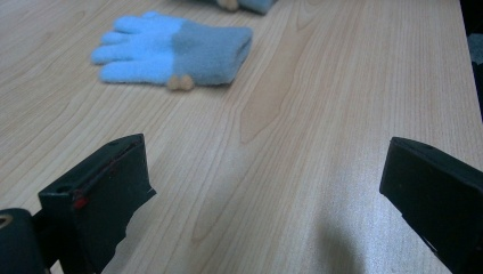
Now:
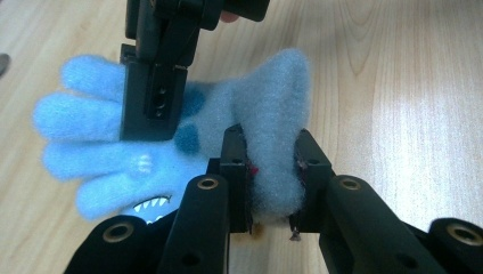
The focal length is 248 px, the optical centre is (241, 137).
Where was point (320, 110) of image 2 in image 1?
[263, 44]
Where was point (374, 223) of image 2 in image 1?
on the gripper
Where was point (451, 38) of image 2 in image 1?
[374, 21]
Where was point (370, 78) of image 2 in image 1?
[309, 32]
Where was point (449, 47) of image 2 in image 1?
[371, 25]
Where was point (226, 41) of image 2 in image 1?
out of view
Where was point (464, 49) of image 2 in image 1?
[380, 28]
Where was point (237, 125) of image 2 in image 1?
out of view
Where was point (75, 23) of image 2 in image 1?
out of view
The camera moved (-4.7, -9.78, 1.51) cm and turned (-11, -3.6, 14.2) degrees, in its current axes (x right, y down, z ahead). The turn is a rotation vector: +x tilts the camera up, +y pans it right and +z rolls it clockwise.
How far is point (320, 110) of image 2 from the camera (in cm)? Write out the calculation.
Same point in image 1: (263, 44)
Lens distortion: small
Without the rotation = (263, 44) rotated by (11, 3.6, -14.2) degrees = (249, -20)
Disparity in y = -20 - 110 = -130 px
Pixels from centre = -20 - 137 = -157 px
Depth = (focal length × move down - pixels from centre × move ahead) / disparity = (248 × (-9.78) - (-157) × 1.51) / (-130) = (-2425.44 - (-237.07)) / (-130) = -2188.37 / (-130) = 16.8 cm
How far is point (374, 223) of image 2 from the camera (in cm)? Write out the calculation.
Same point in image 1: it moves with the camera, so can't triangulate
Estimated depth ≈ 5.6 cm
